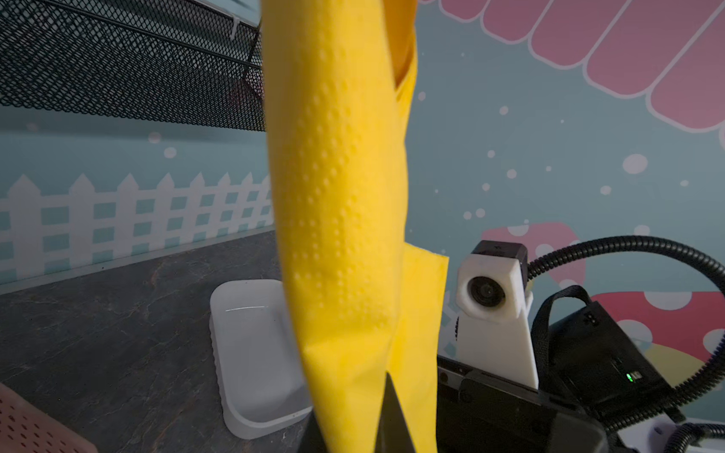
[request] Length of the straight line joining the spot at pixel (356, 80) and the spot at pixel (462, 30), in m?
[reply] I'd say 0.70 m.
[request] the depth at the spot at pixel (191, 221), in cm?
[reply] Estimated at 63 cm.
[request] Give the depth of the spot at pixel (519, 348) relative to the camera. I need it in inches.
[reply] It's 7 in away.
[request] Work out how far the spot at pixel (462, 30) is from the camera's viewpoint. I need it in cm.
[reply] Approximately 61 cm.
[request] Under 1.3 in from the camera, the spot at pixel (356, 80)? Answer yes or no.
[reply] No
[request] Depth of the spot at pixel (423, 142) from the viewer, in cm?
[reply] About 69 cm.
